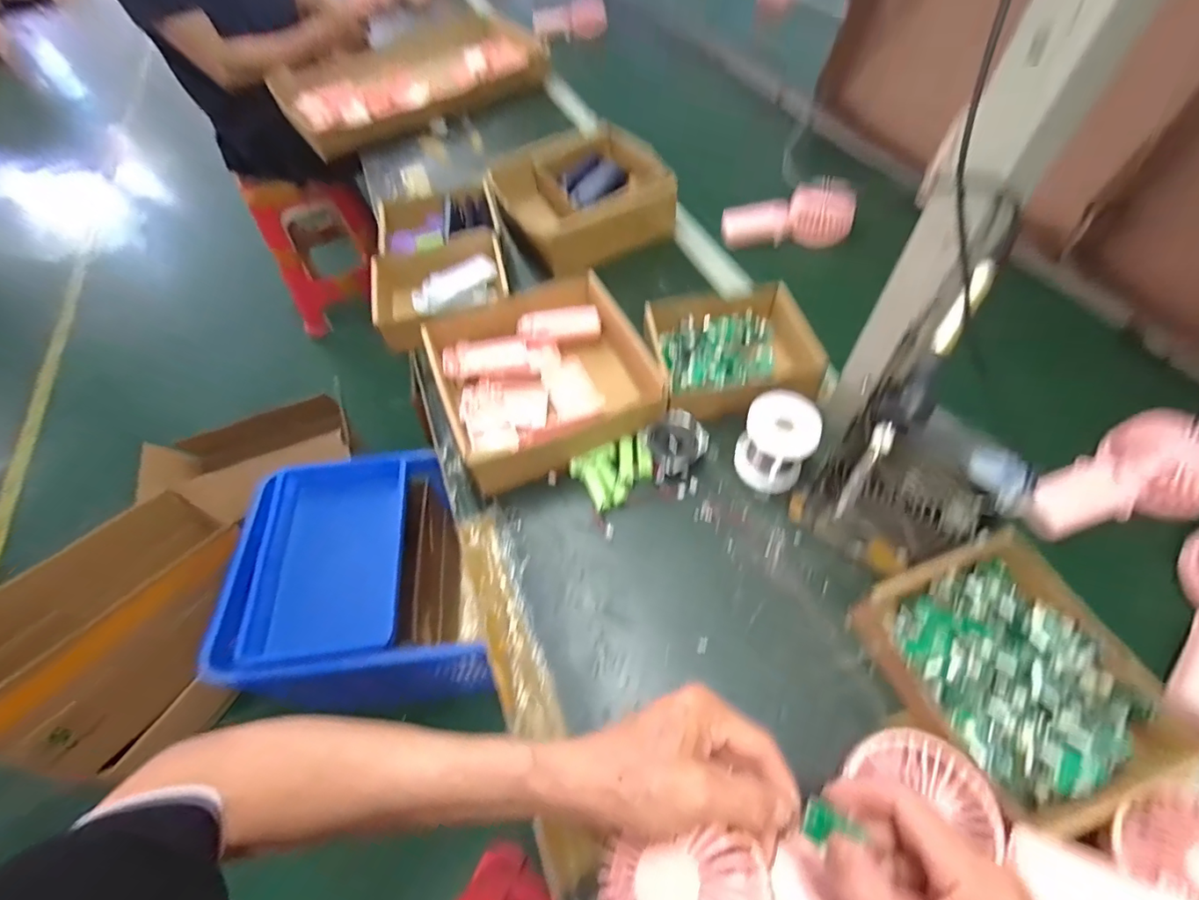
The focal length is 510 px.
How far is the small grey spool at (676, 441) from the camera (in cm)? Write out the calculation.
Opposite edges: (676, 409), (676, 479)
Actual size ≈ 7.2 cm
Size in pixels = 479 - 409 = 70 px
Distance = focal length * actual size / size in pixels = 510 * 7.2 / 70 = 52.5 cm
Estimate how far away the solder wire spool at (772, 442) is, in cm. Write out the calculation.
Opposite edges: (795, 391), (759, 493)
Actual size ≈ 10.4 cm
Size in pixels = sqrt((795 - 759)^2 + (493 - 391)^2) = 108 px
Distance = focal length * actual size / size in pixels = 510 * 10.4 / 108 = 49.1 cm
